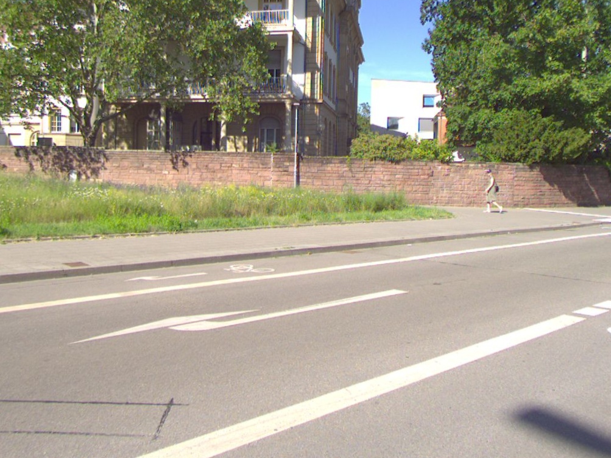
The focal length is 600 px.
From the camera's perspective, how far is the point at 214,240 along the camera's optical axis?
1283cm

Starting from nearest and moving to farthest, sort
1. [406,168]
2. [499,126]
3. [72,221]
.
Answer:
[72,221] → [406,168] → [499,126]

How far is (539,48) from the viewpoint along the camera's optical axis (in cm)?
3390

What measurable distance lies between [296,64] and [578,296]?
35.7 m

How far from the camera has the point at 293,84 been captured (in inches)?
1598

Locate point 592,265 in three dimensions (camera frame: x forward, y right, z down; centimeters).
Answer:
(1210, 531, 62)

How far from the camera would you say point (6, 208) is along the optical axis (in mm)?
12873

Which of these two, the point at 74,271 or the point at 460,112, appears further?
the point at 460,112

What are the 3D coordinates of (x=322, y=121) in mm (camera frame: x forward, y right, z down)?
(42044, 1117, -7215)

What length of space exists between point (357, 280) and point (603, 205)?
101 feet

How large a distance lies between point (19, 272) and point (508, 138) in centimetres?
2983

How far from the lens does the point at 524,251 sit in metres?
14.0

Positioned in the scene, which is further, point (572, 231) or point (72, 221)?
point (572, 231)

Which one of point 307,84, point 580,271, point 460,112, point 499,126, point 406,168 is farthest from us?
point 460,112

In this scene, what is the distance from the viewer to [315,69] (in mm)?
41764

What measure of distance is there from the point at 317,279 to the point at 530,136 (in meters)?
26.9

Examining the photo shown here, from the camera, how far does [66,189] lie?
18.0 meters

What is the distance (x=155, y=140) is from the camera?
41.6 metres

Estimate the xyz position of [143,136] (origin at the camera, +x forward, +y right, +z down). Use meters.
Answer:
(44.55, -12.31, -6.77)

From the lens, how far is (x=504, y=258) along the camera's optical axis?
1268 centimetres

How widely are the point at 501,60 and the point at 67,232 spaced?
32.1 metres

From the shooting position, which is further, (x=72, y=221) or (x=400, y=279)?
(x=72, y=221)

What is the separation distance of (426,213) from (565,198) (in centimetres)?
1671
